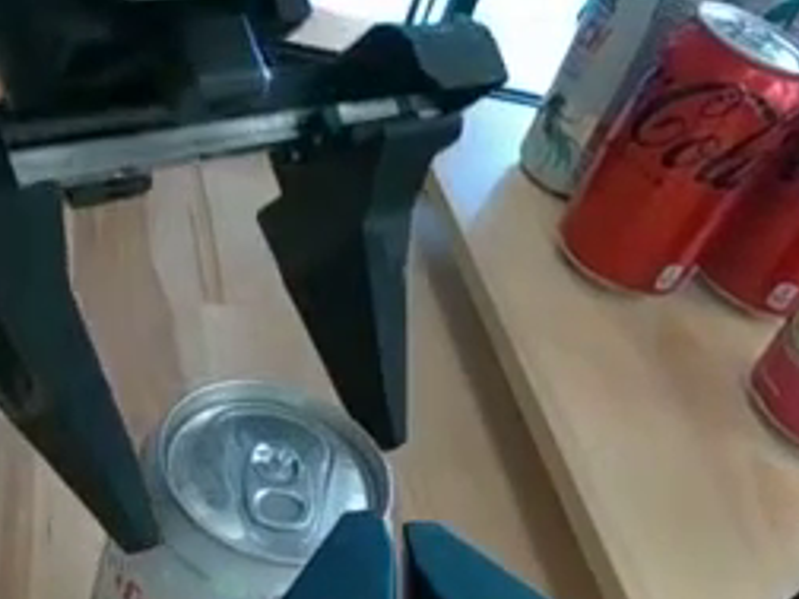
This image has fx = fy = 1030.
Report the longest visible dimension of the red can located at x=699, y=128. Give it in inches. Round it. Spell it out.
Five inches
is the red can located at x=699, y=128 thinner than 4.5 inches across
Yes
